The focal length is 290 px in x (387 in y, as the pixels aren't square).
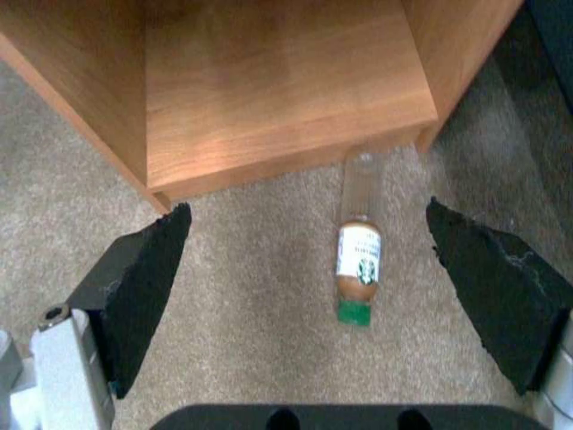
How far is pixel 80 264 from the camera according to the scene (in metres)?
0.426

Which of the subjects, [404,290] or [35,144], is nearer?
[404,290]

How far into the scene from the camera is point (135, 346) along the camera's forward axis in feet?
0.282

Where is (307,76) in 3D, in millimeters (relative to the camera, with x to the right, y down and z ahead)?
(29, -145, 403)

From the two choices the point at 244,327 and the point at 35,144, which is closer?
the point at 244,327

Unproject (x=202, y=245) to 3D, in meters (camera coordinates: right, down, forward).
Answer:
(-0.120, 0.031, 0.418)

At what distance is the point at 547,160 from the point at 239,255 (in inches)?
17.88

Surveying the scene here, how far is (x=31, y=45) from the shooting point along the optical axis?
0.700 feet

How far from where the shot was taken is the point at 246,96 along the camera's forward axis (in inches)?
15.66

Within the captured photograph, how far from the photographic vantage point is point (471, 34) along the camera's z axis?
0.306 meters

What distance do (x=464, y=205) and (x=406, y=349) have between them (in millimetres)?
176

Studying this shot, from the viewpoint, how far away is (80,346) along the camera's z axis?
0.067m

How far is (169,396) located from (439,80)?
462 mm

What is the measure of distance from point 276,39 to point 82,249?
36.9 cm

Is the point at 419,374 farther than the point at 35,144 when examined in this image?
No

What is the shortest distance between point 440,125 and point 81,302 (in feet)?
1.397

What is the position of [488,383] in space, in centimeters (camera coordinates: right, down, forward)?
(25.2, 15.5, 35.8)

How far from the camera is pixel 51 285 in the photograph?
0.420m

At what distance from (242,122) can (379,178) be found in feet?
0.675

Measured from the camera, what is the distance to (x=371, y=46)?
409mm

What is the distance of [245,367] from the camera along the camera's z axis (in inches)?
14.83
